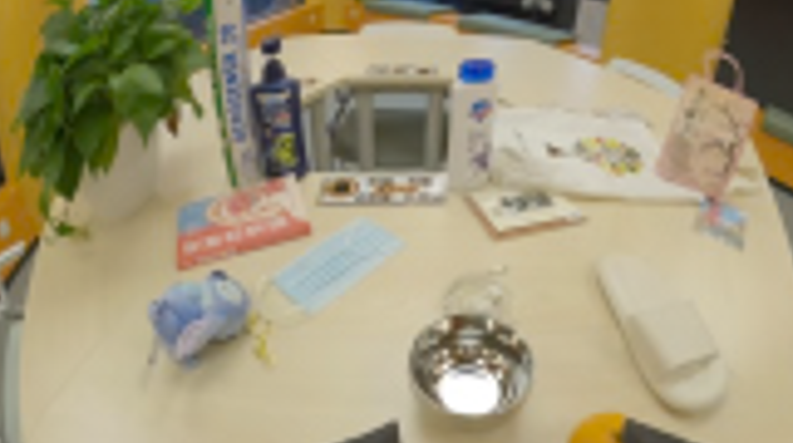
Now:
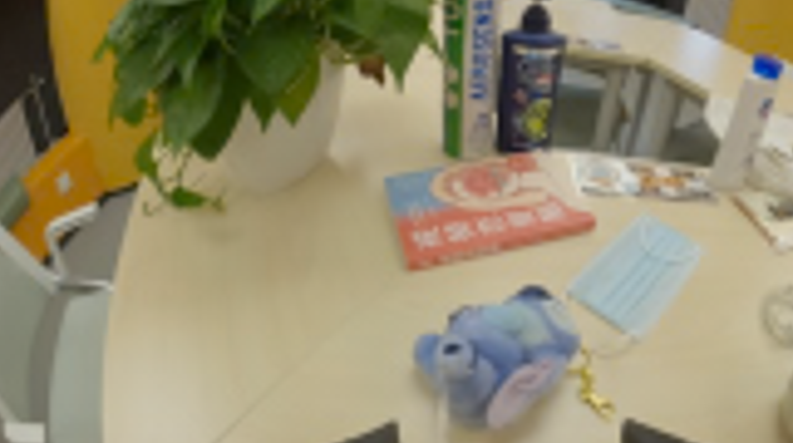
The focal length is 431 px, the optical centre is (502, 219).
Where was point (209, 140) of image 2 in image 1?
[65, 189]
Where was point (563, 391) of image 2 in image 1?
[245, 348]
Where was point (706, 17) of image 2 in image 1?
[595, 28]
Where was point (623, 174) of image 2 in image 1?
[361, 186]
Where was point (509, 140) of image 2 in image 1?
[270, 168]
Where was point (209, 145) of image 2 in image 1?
[67, 193]
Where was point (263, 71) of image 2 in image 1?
[86, 142]
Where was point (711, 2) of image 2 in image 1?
[593, 12]
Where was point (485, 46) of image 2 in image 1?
[237, 99]
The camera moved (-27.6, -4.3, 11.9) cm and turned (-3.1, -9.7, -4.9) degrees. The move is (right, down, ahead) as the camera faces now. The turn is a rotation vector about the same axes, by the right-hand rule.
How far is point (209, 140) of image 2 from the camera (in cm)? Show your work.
In image 1: (65, 189)
Lens distortion: too large to triangulate
Depth by eye ≈ 35.0 cm
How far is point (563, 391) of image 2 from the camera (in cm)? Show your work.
In image 1: (245, 348)
Lens distortion: too large to triangulate
Depth by eye ≈ 33.6 cm
